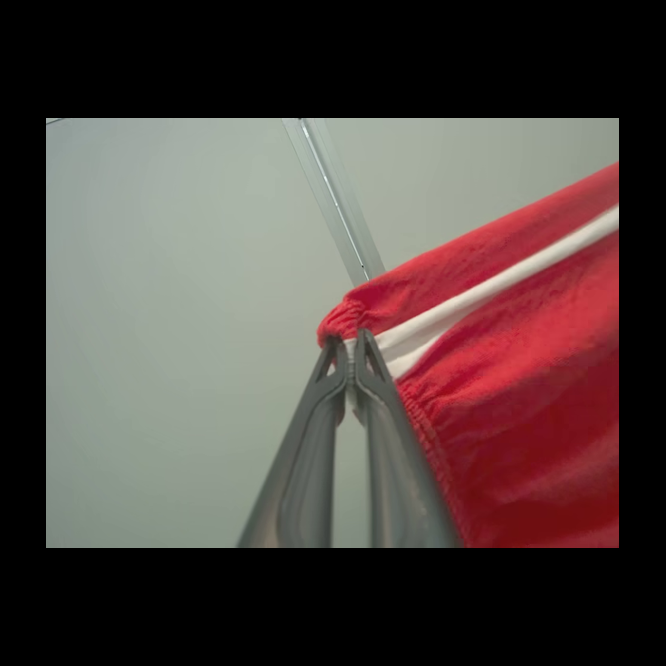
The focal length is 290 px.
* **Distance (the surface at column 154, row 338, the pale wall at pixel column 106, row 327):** 2.9 in
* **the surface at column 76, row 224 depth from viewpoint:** 16.8 in
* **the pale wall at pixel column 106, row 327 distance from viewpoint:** 17.7 in
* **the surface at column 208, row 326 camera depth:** 18.7 in
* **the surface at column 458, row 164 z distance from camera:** 20.7 in
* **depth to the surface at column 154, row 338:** 18.0 in
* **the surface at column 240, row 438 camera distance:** 19.5 in
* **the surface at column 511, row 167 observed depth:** 21.2 in
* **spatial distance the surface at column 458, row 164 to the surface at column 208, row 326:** 21.0 in
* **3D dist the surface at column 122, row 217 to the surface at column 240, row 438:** 15.5 in
